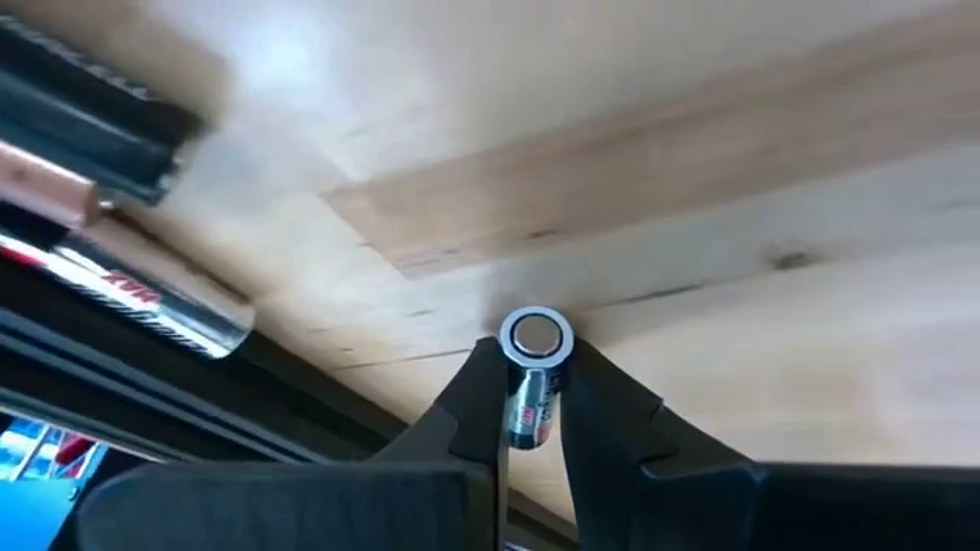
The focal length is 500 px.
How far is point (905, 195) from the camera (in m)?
0.07
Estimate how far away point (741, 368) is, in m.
0.10
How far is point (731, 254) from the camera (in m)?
0.08
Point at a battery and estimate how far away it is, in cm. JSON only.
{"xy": [83, 117], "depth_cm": 6.2}
